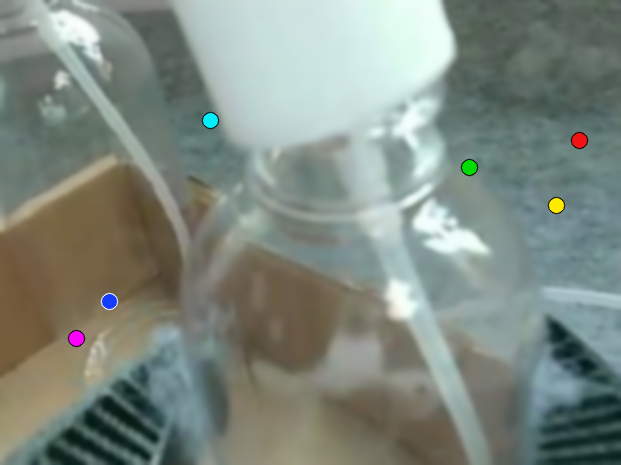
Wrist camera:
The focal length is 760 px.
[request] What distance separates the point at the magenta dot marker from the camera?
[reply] 201 mm.
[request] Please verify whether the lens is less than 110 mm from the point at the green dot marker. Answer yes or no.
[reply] No.
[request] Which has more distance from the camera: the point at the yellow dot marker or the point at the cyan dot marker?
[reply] The point at the cyan dot marker.
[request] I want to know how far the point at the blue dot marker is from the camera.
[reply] 198 mm.
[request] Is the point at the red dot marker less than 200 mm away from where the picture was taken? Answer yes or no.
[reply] No.
